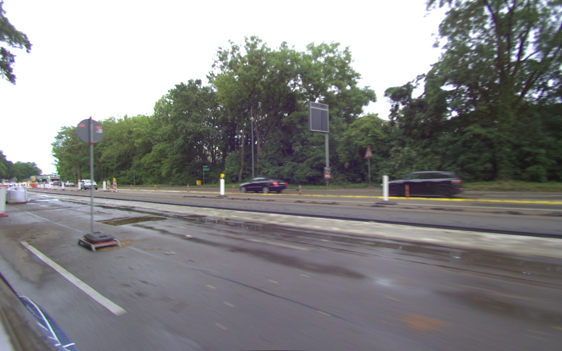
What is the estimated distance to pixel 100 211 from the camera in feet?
45.3

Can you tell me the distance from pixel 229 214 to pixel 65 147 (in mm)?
82412

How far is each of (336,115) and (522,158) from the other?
52.2ft

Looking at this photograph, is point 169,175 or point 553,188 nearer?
point 553,188

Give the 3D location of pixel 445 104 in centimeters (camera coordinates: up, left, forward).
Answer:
(531, -1318, 2286)

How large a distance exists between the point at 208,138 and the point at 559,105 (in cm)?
3376

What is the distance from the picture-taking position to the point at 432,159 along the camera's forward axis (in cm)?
2231

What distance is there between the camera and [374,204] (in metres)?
11.9

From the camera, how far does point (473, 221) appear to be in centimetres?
769

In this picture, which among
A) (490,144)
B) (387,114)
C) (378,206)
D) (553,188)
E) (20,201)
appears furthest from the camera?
(387,114)

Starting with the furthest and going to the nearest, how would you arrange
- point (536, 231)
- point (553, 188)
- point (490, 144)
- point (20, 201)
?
point (490, 144)
point (20, 201)
point (553, 188)
point (536, 231)

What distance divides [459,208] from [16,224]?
1545 cm

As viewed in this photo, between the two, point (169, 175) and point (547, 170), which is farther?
point (169, 175)

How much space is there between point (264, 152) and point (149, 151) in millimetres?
33019

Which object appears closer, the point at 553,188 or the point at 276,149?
the point at 553,188

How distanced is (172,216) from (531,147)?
2102 centimetres

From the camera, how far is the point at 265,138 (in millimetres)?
39600

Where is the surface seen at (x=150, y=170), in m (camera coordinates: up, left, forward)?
(0.73, 23.37, 54.19)

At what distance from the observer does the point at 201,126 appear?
38173 mm

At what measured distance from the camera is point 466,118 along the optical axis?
26037 millimetres

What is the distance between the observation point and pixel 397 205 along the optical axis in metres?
11.8

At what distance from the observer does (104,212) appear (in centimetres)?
1354

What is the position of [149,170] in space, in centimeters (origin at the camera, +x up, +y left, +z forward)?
(80, 2410, 5513)
